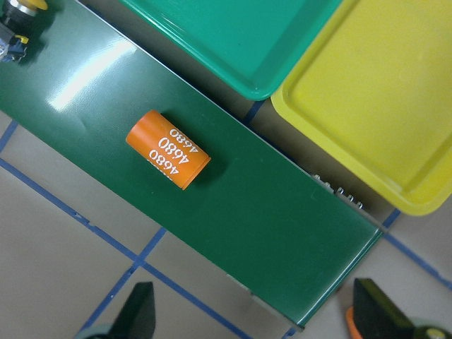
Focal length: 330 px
> What depth would a depth sensor at the camera report for the plain orange cylinder at pixel (154, 137)?
33.8 centimetres
> Is the plain orange cylinder at pixel (154, 137) higher or lower than the gripper's aim point in the wrist camera, and by what distance?
7.1 centimetres up
> The plain orange cylinder at pixel (154, 137), left of the hand or right of it?
left
